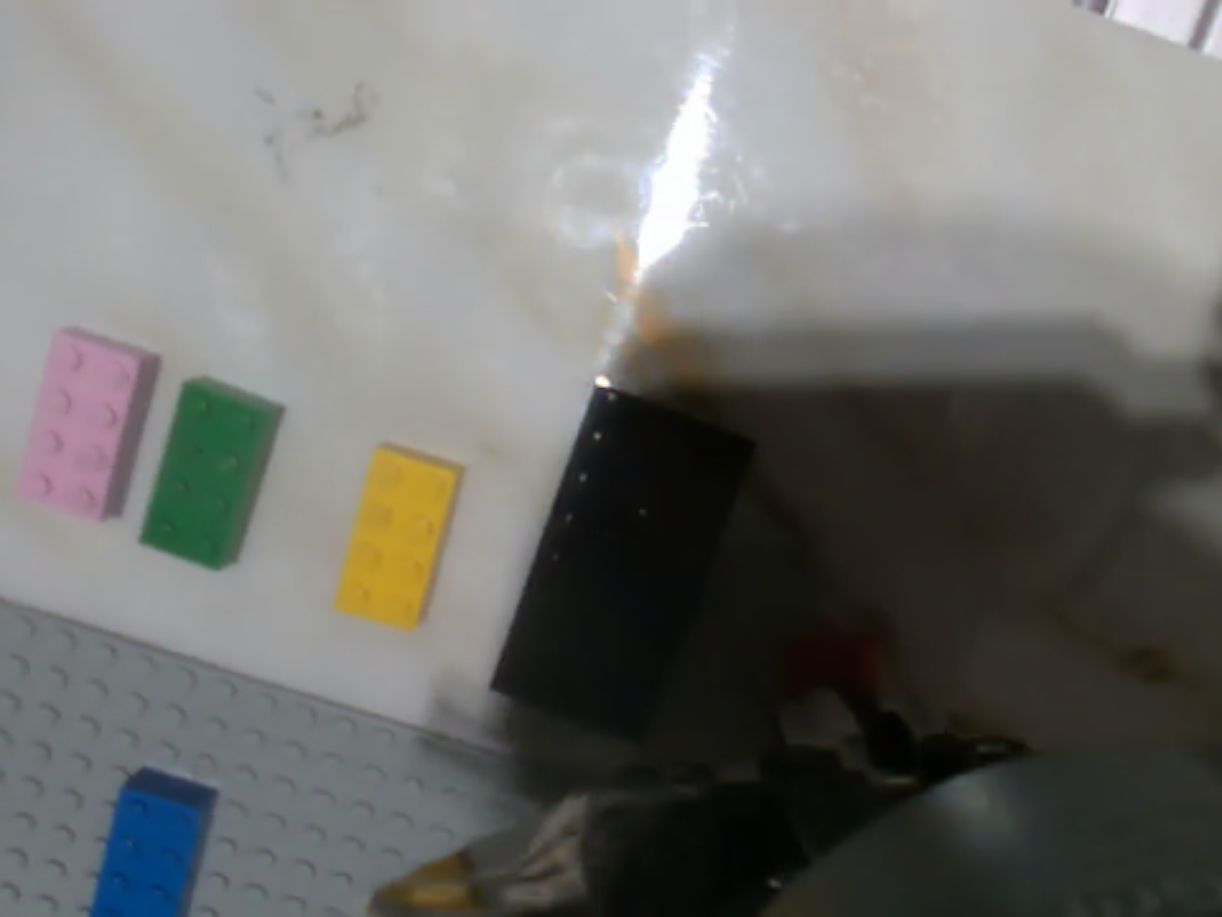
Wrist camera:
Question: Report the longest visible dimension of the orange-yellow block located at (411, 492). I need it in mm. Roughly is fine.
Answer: Around 33mm

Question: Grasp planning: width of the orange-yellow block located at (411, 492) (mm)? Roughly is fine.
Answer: Around 16mm

